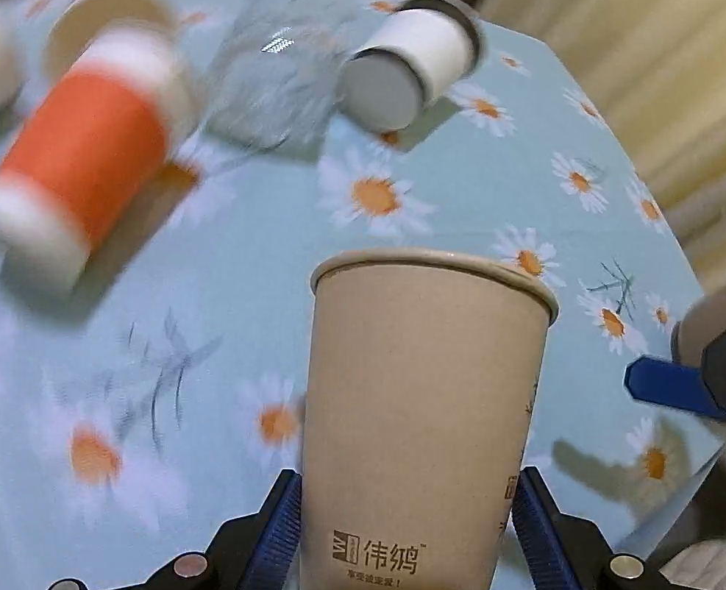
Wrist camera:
At which pixel can you see a brown paper cup, and how far away, in inches? -> (421,441), 3.6 inches
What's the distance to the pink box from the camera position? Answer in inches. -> I'd need a view that shows the pink box, and this one doesn't.
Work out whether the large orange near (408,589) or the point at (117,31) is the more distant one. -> No large orange in view, so I can't say.
Tell me how far into the scene the point at (24,441) sits, measured from the camera. Answer in inches. -> It's about 5.2 inches away.
Point to an orange cup, then give the depth in inches. -> (90,157), 5.4 inches
Checking: how far is the white cup near (410,65) from the point at (132,103)? Answer in inches. -> Looks like 6.0 inches.
